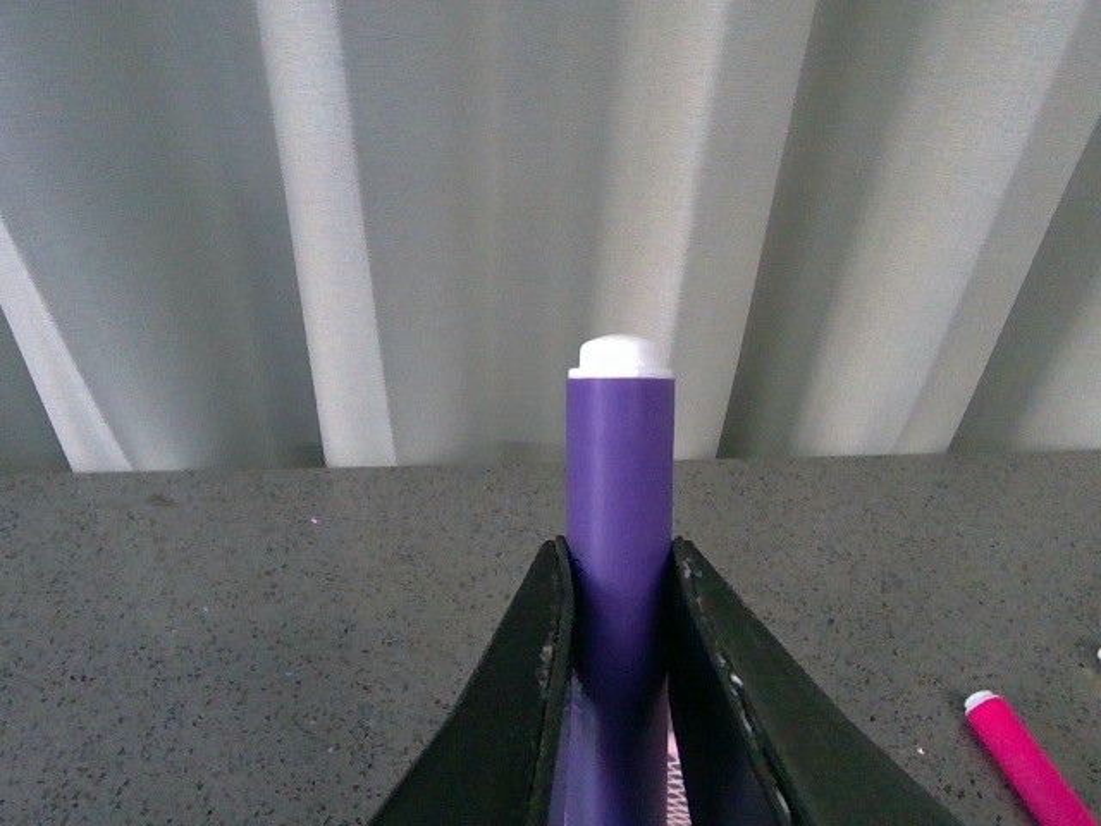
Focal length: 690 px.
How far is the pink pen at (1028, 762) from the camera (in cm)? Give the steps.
Physical size ~ 1.7 cm
Edge pixels: (1008, 778), (1044, 752)
Size in the image = sqrt((1044 - 1008)**2 + (778 - 752)**2) = 44 px
Depth = focal length * physical size / size in the image = 690 * 1.7 / 44 = 26.7 cm
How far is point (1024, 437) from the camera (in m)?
0.50
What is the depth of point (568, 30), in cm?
32.8
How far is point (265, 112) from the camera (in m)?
0.32
